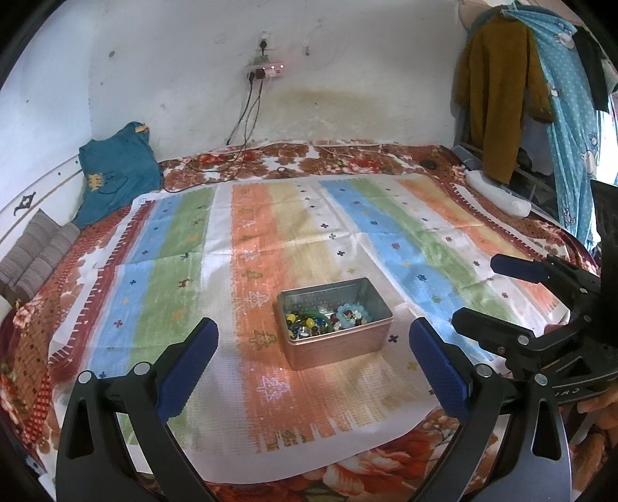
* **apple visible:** No.
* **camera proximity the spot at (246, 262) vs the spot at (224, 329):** The spot at (224, 329).
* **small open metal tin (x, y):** (340, 349)
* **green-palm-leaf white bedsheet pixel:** No green-palm-leaf white bedsheet visible.
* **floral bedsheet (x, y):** (347, 154)
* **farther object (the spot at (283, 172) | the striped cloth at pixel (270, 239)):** The spot at (283, 172).
